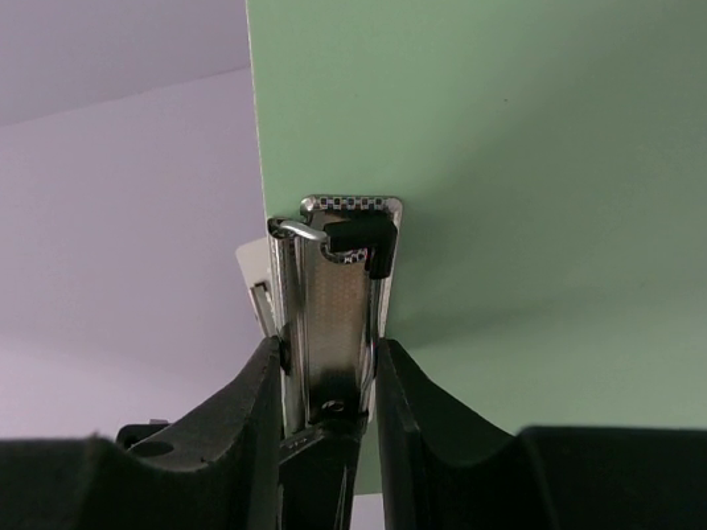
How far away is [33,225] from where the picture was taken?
0.790 meters

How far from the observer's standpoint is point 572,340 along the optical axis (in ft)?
0.502

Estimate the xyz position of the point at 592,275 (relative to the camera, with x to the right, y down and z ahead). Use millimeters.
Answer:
(64, 3, 141)

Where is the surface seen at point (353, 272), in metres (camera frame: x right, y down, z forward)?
(0.000, 0.002, 0.124)

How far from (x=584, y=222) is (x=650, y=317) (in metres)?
0.041

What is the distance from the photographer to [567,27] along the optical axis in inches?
4.32

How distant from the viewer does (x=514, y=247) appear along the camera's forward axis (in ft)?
0.444

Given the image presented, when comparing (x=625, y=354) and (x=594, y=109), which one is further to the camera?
(x=625, y=354)

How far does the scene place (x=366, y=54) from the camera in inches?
4.15

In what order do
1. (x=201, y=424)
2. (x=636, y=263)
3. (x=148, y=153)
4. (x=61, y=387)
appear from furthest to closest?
(x=148, y=153), (x=61, y=387), (x=636, y=263), (x=201, y=424)

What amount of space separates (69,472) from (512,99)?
11.0 centimetres

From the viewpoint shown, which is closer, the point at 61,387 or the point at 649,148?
the point at 649,148

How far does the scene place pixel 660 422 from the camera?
177mm

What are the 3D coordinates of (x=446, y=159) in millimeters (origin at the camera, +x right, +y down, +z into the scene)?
(21, -24, 119)

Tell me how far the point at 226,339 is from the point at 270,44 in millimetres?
776

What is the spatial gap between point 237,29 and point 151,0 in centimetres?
15.1

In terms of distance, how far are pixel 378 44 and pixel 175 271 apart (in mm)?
786

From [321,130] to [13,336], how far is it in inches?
33.14

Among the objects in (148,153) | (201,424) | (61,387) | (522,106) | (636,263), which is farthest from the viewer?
(148,153)

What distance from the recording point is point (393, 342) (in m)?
0.137

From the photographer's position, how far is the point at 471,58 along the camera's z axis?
0.109m

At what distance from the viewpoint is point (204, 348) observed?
82.9 cm

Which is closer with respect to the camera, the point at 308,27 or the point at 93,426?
the point at 308,27
